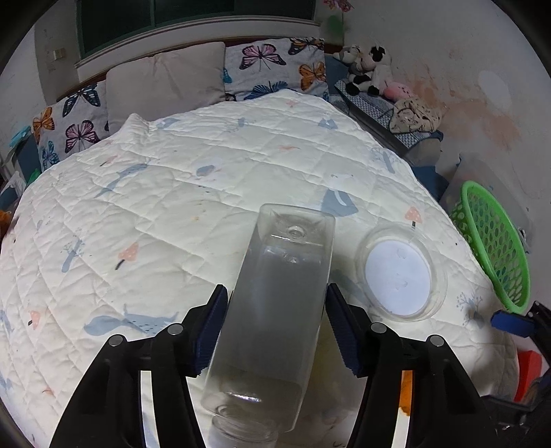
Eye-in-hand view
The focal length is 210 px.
Question: Give the 3D distance separating the white quilt located at (171,192) and pixel (314,370).
Answer: Just about 217 mm.

